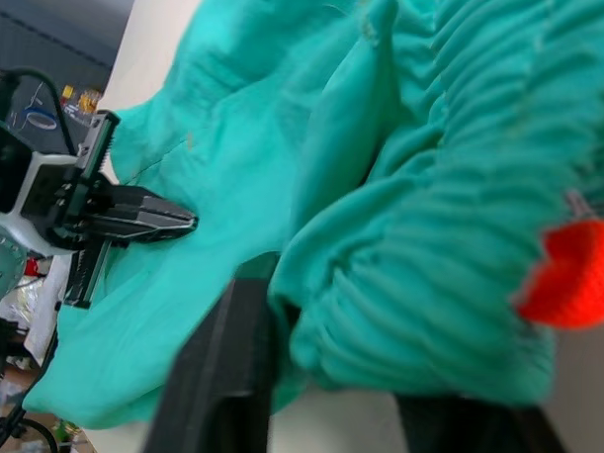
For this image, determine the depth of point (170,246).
Around 18.9 centimetres

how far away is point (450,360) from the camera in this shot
Around 5.8 centimetres

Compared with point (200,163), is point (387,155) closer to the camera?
Yes

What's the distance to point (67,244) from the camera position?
Around 21.8 centimetres

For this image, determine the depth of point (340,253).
Around 6.7 centimetres

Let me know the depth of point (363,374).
Around 6.1 centimetres

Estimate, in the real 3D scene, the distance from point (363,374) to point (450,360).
Around 1.3 centimetres

